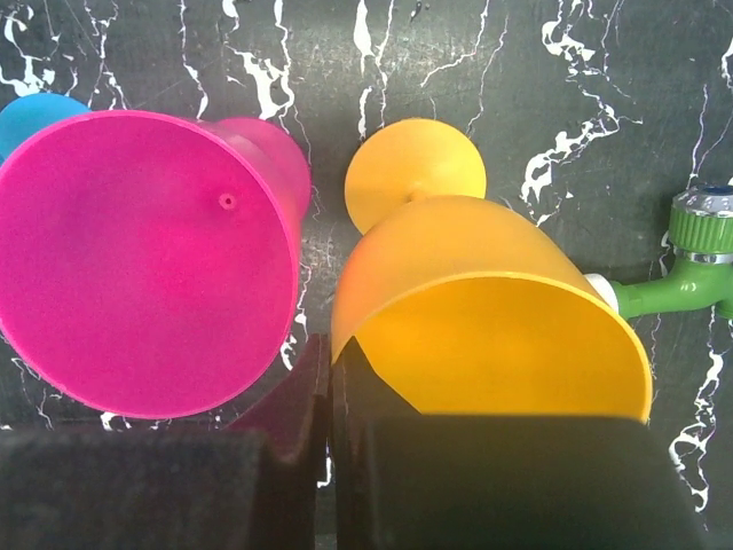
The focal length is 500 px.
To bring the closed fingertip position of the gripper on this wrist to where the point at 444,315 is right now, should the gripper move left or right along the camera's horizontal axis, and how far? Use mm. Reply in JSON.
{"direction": "right", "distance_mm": 45}

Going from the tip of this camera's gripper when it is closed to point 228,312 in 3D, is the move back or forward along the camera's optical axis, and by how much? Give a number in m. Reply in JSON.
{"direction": "forward", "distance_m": 0.031}

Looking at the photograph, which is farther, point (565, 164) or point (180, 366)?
point (565, 164)

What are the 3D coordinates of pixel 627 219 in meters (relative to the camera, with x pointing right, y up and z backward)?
(0.153, 0.033, -0.300)

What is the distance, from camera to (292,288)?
0.423ft

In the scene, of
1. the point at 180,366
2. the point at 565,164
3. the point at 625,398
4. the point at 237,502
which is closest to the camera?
the point at 237,502

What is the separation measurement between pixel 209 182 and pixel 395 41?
12.6cm

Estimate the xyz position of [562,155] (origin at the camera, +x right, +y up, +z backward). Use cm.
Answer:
(11.0, 6.7, -28.5)

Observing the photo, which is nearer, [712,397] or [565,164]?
[565,164]

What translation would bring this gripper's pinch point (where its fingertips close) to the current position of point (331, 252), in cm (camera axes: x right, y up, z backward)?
(-0.5, 3.2, -14.8)

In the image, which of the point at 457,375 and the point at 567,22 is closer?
the point at 457,375

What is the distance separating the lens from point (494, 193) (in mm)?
290

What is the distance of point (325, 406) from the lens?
9.3cm

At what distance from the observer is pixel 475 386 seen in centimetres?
17.3

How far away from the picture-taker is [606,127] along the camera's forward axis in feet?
0.93

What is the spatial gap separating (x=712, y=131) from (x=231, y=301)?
10.97 inches

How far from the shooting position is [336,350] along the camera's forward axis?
0.394ft

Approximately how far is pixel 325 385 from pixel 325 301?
0.21 m

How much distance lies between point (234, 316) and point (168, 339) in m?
0.02

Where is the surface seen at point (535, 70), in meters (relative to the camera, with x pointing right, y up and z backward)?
(0.090, 0.109, -0.270)

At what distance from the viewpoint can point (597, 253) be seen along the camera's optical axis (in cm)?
30.5

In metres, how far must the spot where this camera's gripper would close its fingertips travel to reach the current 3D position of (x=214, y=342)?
0.04

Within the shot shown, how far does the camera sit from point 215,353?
0.16 meters

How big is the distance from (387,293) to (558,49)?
21.8 cm

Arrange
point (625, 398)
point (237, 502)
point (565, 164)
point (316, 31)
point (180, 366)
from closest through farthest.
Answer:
point (237, 502) < point (625, 398) < point (180, 366) < point (316, 31) < point (565, 164)

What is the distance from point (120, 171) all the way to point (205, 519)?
0.15 metres

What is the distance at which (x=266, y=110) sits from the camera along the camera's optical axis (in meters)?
0.27
